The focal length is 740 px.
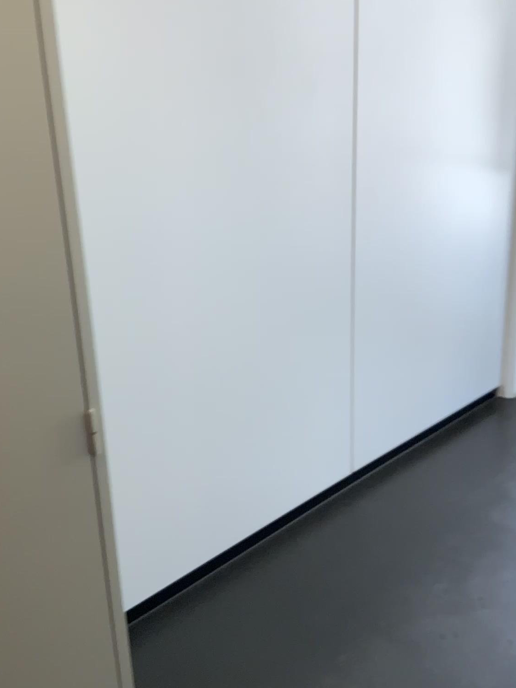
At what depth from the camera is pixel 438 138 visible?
2818 millimetres

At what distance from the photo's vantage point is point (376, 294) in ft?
9.03

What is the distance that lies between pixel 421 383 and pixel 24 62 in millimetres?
2373

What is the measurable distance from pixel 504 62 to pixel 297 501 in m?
1.99

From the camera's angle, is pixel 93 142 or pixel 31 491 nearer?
pixel 31 491

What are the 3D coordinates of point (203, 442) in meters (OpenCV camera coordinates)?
(-0.17, 0.30, 2.29)

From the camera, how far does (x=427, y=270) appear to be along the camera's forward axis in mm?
2972

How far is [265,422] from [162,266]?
72 cm

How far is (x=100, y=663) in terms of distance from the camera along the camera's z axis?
150cm

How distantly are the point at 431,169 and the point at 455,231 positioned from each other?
0.34m

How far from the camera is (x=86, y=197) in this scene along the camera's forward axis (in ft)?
5.76

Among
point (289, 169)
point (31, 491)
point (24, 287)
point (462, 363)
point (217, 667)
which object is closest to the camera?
point (24, 287)

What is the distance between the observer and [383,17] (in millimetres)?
2425

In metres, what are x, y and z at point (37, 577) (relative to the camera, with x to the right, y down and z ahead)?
(-0.40, 0.42, 1.34)

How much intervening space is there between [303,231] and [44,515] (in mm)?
1364

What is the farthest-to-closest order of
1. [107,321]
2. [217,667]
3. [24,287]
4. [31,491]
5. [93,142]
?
[217,667], [107,321], [93,142], [31,491], [24,287]

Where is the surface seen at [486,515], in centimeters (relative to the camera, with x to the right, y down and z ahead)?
(82, 61, 271)

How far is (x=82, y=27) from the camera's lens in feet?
5.13

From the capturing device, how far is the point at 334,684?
201 centimetres

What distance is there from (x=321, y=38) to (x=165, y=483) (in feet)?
4.70

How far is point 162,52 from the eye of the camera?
184 cm

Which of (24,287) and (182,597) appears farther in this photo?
(182,597)

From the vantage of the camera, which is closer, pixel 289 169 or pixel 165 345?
pixel 165 345
